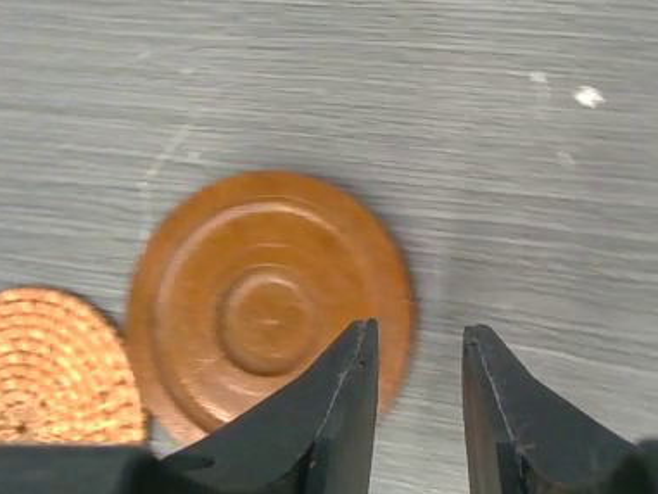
Estimate the camera's range to the woven coaster at x=23, y=368. I need it in centimetres.
26.5
how far in front of the tool tip is the ringed coaster at x=268, y=301, along the approach
I need it in centimetres.
6.5
What lateral offset do the fingertips have to make up to be aligned with the woven coaster at x=23, y=368? I need it in centimetres. Positive means right.
-15.7
In the left-right direction, how far is the ringed coaster at x=268, y=301 from the fingers? I need it in centimetres. Use signs: + is right.
-5.6
